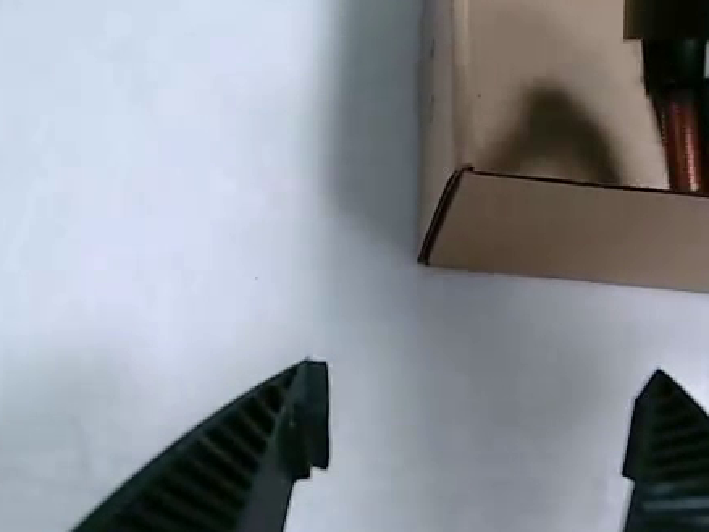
The distance from the camera to the spot at pixel column 84, row 220 is 0.20 meters.
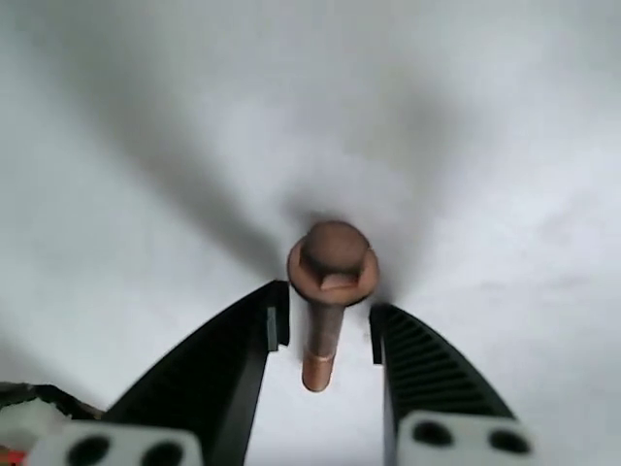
The distance from the camera to the spot at pixel column 16, row 241 is 0.16 meters.
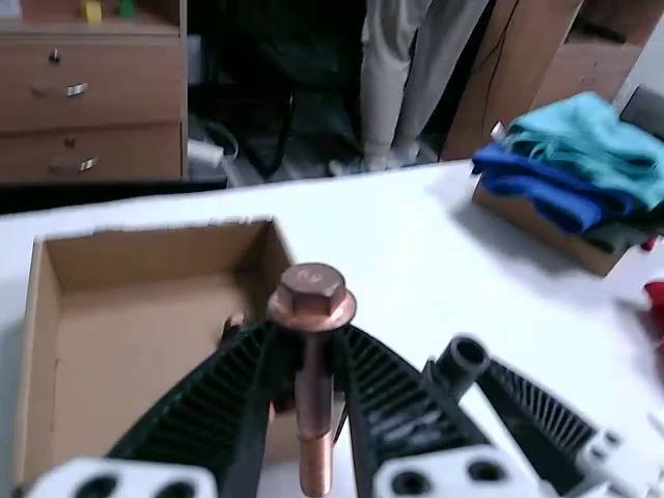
The distance from the camera to the box at column 136, row 312 is 0.30 meters.
